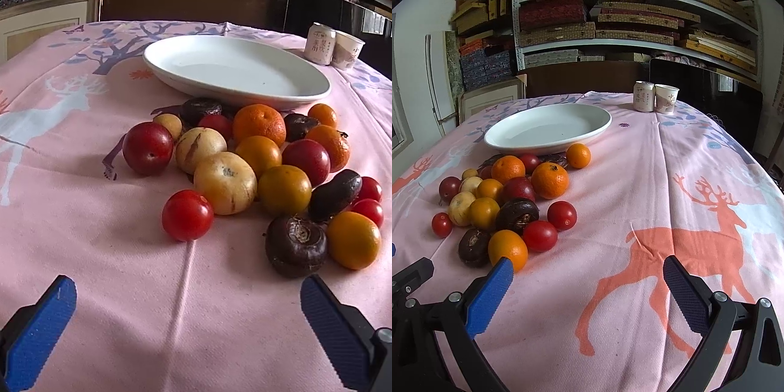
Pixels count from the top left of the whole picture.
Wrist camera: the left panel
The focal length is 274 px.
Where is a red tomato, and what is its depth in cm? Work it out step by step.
Pixel: (186, 215)
Endpoints: (168, 235), (205, 198)
Size in the image = sqrt((205 - 168)**2 + (235 - 198)**2) = 52 px
Real size ~ 3.1 cm
Distance from the camera = focal length * real size / size in the image = 274 * 3.1 / 52 = 16.3 cm
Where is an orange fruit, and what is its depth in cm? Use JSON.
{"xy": [352, 239], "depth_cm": 14.6}
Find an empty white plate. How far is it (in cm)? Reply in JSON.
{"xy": [236, 69], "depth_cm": 37.1}
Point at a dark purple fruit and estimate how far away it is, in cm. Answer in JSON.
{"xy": [295, 245], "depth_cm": 14.9}
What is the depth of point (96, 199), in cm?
18.6
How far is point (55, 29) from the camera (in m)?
0.993
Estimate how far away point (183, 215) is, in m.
0.154
